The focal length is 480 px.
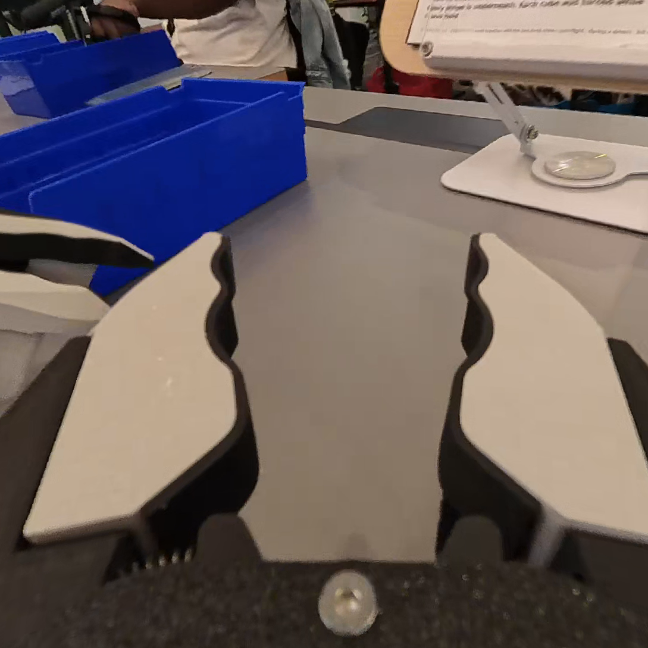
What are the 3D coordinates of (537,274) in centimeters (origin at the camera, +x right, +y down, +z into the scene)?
(4.8, -1.2, 10.4)

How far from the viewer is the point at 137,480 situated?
0.228ft

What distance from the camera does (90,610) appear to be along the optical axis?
54 millimetres

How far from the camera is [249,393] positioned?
29.3 cm

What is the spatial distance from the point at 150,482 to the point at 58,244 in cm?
24.4

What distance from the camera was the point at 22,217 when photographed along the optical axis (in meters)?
0.280

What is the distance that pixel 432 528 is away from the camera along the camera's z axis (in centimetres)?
21.3

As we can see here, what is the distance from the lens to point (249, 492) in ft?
0.270

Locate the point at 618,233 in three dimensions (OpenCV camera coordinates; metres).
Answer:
(0.230, -0.072, 0.352)

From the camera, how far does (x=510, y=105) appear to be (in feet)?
1.441

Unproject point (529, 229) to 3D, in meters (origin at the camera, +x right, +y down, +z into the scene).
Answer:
(0.171, -0.079, 0.378)

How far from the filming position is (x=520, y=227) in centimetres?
38.2

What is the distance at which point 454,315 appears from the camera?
1.029ft
